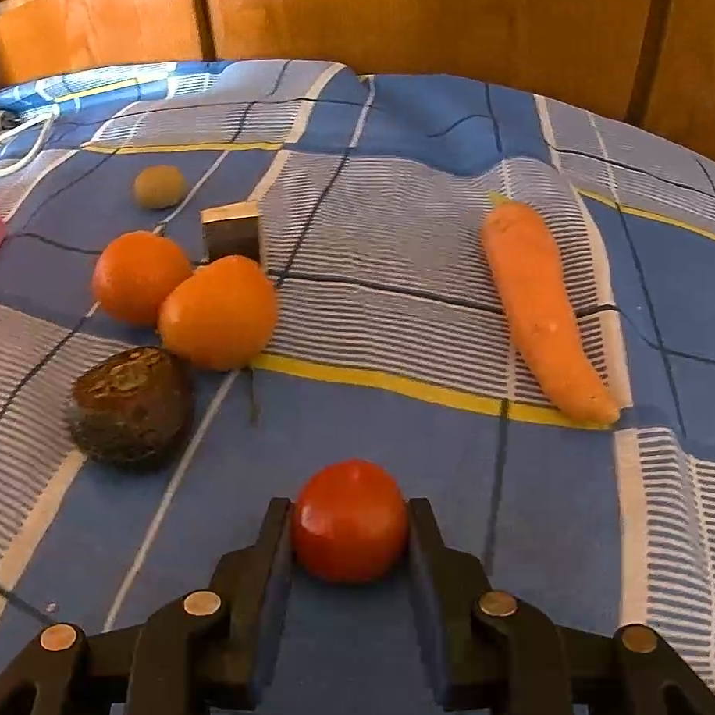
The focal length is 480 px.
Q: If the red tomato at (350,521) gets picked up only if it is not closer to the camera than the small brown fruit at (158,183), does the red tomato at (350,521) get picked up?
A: no
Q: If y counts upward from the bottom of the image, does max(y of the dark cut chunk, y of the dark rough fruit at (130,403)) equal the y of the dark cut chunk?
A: yes
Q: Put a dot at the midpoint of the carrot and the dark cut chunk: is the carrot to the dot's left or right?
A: right
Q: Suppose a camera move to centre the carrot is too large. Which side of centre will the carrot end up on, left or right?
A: left
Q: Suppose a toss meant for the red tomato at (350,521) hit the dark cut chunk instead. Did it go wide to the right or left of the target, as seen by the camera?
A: left
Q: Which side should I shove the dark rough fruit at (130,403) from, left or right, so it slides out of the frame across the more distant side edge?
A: left
